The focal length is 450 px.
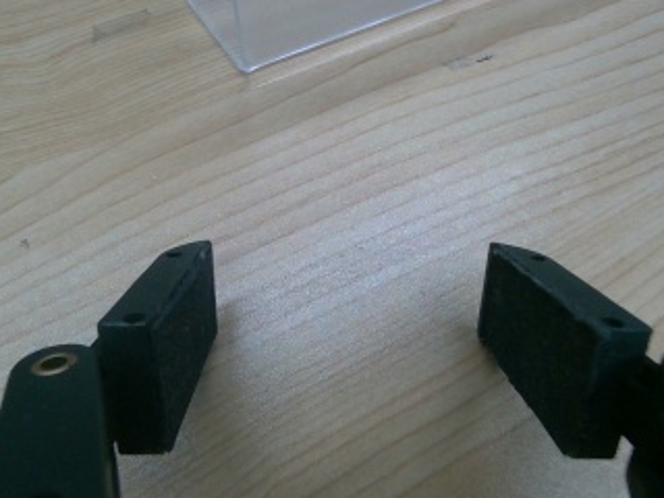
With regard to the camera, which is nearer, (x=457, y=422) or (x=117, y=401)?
(x=117, y=401)

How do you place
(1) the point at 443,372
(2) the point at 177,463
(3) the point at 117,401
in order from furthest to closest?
(1) the point at 443,372, (2) the point at 177,463, (3) the point at 117,401

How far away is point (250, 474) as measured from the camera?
12.3 centimetres

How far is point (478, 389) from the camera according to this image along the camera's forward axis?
0.442 feet

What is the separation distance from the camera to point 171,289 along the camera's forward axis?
7.8 centimetres

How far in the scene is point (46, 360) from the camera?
0.208 ft

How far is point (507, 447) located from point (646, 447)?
0.185 ft

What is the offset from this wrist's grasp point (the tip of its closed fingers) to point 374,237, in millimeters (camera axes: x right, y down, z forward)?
(12, -12, 51)

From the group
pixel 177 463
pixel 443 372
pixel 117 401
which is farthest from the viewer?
pixel 443 372

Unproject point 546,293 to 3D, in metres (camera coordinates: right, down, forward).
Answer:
(0.042, 0.009, 0.092)

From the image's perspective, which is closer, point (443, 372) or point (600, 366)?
point (600, 366)

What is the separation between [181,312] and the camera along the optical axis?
80 millimetres

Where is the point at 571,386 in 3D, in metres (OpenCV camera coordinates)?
(0.044, 0.026, 0.086)

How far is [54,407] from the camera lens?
5.4 centimetres

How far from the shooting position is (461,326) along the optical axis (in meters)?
0.149

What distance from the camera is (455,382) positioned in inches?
5.62

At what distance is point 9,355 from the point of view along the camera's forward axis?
0.429ft

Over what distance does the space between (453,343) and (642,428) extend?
2.83 inches

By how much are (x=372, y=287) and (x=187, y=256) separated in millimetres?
79

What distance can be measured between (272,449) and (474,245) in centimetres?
9.8

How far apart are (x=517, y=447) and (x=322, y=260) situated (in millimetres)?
81

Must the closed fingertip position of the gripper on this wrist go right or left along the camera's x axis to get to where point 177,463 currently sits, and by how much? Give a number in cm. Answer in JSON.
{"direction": "left", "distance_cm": 4.0}

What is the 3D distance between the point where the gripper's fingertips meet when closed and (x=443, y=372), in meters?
0.054

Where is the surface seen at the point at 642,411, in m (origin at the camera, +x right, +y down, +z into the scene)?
(0.050, 0.026, 0.076)

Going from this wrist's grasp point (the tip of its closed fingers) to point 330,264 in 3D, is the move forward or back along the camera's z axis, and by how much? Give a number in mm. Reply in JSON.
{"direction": "forward", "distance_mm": 45}

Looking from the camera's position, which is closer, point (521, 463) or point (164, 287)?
point (164, 287)

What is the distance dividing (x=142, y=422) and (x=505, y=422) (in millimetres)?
98
